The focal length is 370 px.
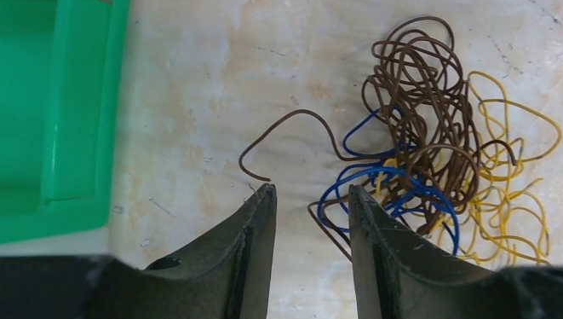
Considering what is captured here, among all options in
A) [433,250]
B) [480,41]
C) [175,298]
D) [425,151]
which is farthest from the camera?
[480,41]

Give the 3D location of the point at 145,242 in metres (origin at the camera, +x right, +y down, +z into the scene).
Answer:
(-0.076, 0.047, 0.215)

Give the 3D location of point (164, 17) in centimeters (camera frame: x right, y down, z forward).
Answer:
(-6.4, -7.8, 20.4)

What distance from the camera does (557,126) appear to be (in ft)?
0.715

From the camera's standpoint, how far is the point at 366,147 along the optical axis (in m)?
0.214

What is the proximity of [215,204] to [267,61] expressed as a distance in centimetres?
8.6

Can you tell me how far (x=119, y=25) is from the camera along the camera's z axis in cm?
17.6

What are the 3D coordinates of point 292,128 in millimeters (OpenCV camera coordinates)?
(7, -18, 212)

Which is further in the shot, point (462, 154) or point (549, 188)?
point (549, 188)

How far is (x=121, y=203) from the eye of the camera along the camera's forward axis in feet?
0.696

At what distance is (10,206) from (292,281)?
0.467 feet

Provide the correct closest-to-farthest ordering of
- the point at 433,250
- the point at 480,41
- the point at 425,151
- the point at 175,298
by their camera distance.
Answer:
the point at 175,298 < the point at 433,250 < the point at 425,151 < the point at 480,41

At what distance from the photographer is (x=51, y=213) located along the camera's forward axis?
6.40 inches

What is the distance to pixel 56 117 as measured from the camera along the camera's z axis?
162mm

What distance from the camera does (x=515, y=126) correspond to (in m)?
0.217

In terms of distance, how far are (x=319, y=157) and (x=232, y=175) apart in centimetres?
5.1

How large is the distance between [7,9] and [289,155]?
0.165m

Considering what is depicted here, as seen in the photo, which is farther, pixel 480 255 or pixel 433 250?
pixel 480 255

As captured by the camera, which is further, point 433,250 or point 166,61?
point 166,61

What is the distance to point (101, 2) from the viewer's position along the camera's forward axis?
168mm

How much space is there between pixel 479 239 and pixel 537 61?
0.383 feet

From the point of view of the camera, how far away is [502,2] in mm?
209

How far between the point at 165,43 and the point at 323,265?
0.510 feet
